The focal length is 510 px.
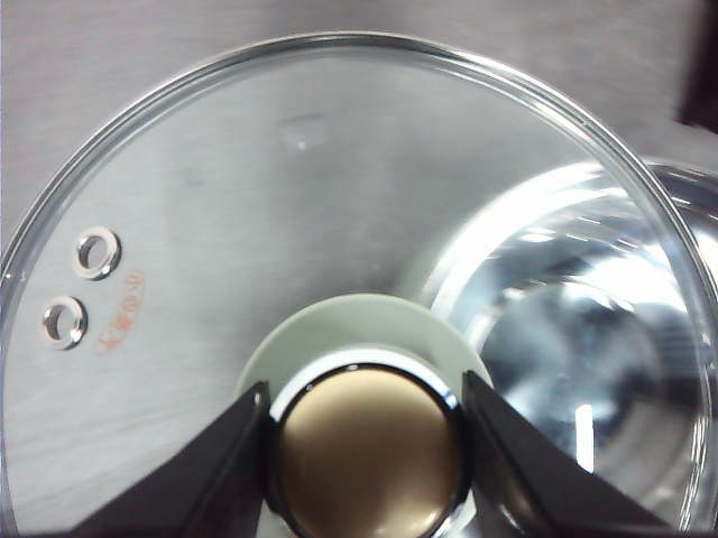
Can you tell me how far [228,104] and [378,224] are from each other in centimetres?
15.0

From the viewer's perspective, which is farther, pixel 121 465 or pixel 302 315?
pixel 121 465

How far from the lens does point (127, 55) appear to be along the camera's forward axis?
15.72 inches

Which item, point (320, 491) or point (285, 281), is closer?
point (320, 491)

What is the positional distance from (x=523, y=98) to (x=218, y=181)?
270mm

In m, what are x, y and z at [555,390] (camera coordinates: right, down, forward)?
(0.117, 0.079, 0.328)

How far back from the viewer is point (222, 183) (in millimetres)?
391

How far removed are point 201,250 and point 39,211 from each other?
0.224m

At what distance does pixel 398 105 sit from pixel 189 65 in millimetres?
167

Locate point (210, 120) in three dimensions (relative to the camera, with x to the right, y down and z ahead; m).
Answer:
(-0.126, -0.115, 0.396)

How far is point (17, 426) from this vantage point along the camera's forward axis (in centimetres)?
36.4

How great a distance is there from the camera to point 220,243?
385mm

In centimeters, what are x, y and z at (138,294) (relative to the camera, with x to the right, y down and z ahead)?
(-17.4, 1.9, 37.8)

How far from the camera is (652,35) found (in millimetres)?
417

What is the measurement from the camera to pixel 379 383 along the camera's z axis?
0.094m

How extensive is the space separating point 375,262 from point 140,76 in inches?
9.16

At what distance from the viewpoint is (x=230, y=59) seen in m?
0.166

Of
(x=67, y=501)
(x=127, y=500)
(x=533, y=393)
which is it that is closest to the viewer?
(x=127, y=500)

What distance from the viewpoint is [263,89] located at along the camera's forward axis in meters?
0.401

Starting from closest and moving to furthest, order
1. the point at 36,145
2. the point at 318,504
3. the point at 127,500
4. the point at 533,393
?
1. the point at 127,500
2. the point at 318,504
3. the point at 533,393
4. the point at 36,145

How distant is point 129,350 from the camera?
37.4 centimetres

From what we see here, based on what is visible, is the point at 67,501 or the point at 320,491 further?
the point at 67,501
